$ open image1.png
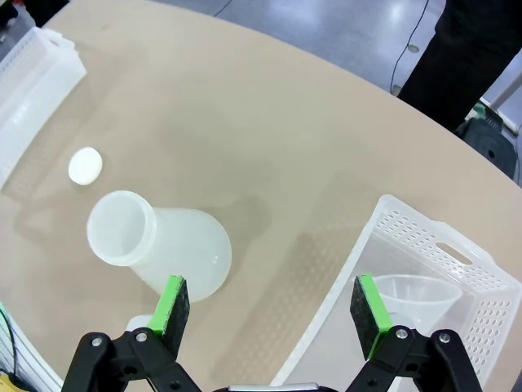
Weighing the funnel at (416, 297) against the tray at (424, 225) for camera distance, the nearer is the tray.
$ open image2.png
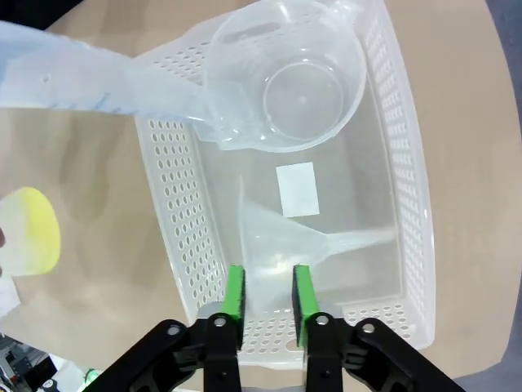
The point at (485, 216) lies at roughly 0.24 m from the camera.
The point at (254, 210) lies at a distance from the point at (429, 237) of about 0.17 m.
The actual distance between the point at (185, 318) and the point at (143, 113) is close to 0.27 m.
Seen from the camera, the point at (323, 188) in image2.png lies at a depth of 0.28 m.
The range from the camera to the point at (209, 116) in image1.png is 0.38 m.
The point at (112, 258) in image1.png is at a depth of 0.16 m.
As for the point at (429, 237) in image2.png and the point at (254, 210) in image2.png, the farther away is the point at (254, 210) in image2.png.
